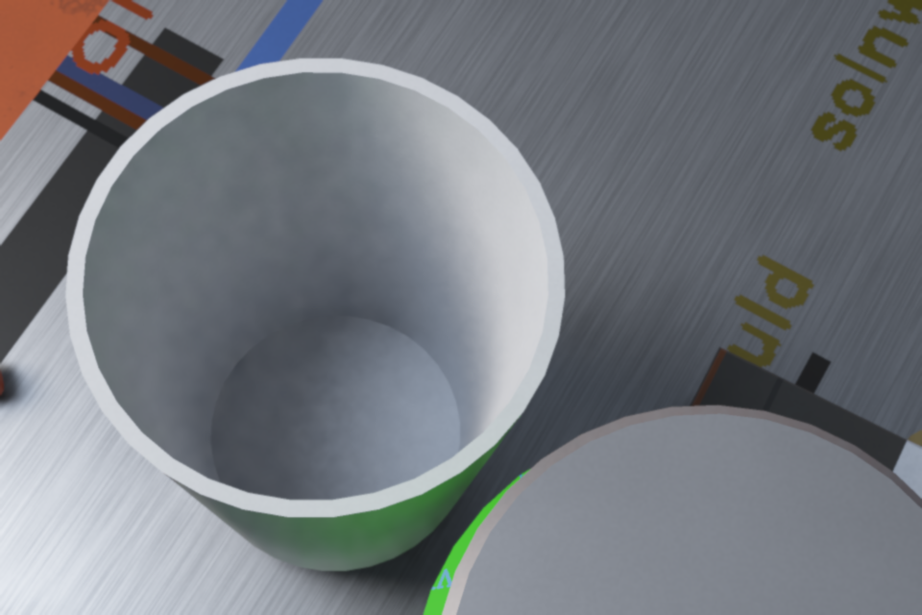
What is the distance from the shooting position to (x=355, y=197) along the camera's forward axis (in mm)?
373

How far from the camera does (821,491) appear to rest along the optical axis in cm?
25.6

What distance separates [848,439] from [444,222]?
100 millimetres

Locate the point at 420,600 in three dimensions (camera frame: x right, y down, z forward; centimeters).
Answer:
(-0.9, 6.6, 39.7)

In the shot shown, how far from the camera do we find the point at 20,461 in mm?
406

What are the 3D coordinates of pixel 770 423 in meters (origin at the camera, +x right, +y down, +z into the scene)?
(0.046, 0.017, 0.260)

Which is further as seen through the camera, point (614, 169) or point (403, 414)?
point (614, 169)

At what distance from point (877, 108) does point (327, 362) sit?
0.506ft

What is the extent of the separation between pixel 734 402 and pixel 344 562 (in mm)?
91

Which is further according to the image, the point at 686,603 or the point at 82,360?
the point at 82,360

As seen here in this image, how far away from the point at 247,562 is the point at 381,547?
4.5 centimetres

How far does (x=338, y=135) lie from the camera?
35.5 cm

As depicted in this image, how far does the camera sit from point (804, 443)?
25.9 cm

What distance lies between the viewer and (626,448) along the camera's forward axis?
25.8 centimetres

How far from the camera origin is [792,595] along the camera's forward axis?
0.251m

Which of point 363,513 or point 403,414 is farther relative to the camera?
point 403,414

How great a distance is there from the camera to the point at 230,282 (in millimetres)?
387
